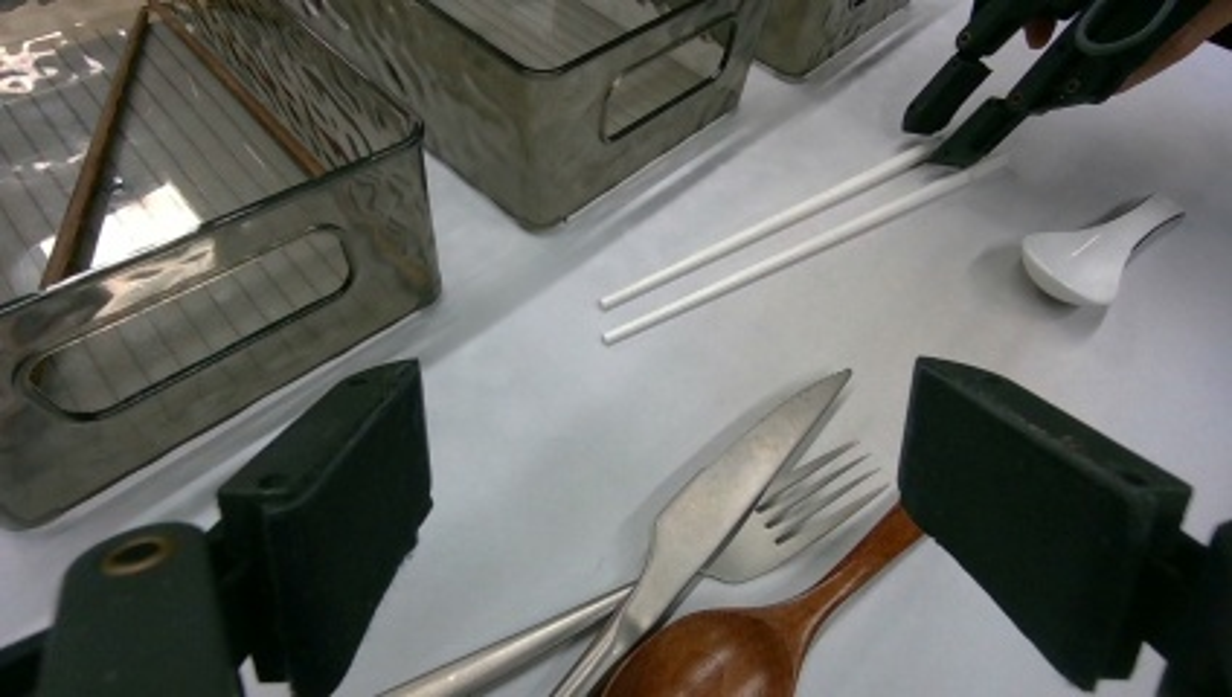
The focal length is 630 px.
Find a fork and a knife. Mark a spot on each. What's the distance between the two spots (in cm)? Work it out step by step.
Fork: at (785, 524), depth ≈ 20.9 cm
Knife: at (707, 509), depth ≈ 20.2 cm
Gap across the image ≈ 2.8 cm
Depth gap = 20.9 - 20.2 = 0.7 cm
Straight-line distance = √(gap across the image² + depth gap²) = √(2.8² + 0.7²) = 2.9 cm
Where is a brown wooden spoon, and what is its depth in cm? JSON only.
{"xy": [730, 651], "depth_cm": 17.3}
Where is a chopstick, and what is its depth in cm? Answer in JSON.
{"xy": [948, 184], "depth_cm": 31.8}
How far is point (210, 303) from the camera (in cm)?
23.1
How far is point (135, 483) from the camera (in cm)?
19.4
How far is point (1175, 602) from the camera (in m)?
0.06
